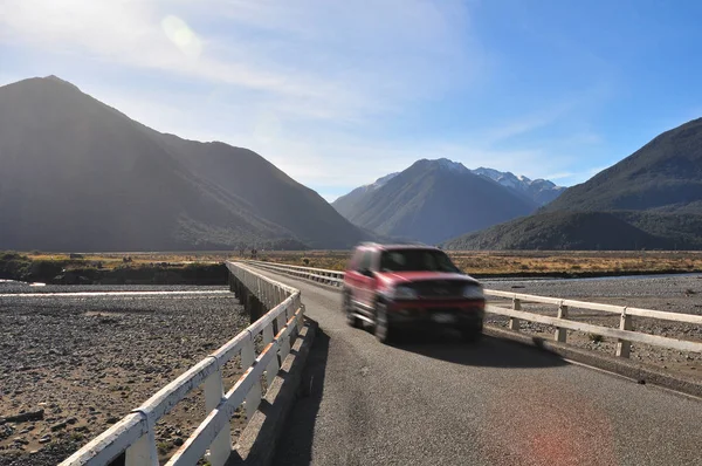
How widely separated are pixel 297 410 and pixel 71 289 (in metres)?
45.6

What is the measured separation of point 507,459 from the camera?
15.5 feet

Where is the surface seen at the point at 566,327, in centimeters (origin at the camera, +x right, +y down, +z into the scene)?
(397, 173, 1037)

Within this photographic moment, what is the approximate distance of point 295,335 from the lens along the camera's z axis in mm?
11008

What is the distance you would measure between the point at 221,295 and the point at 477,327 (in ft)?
111

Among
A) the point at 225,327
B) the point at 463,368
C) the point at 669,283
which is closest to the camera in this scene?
the point at 463,368

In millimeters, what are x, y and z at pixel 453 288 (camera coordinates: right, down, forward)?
(1927, 1046, 10617)

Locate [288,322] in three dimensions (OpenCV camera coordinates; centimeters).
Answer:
(-107, 153, 963)

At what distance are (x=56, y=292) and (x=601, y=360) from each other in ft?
143

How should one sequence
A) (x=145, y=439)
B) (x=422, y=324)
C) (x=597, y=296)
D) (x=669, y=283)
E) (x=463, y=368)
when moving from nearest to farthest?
1. (x=145, y=439)
2. (x=463, y=368)
3. (x=422, y=324)
4. (x=597, y=296)
5. (x=669, y=283)

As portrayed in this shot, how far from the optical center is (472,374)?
26.7ft

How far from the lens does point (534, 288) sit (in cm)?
3697

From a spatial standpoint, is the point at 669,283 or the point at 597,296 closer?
the point at 597,296

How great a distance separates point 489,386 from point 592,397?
1232mm

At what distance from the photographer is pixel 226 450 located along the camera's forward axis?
14.3 ft

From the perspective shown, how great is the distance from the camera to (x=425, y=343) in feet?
36.7

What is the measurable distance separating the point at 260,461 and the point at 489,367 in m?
5.14

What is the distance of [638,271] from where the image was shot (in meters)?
62.2

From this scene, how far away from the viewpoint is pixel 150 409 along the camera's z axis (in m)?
3.10

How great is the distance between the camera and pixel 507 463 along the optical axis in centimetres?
465

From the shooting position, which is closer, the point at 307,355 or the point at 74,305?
the point at 307,355

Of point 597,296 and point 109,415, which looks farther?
point 597,296

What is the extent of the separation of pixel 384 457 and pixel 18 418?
7178 mm
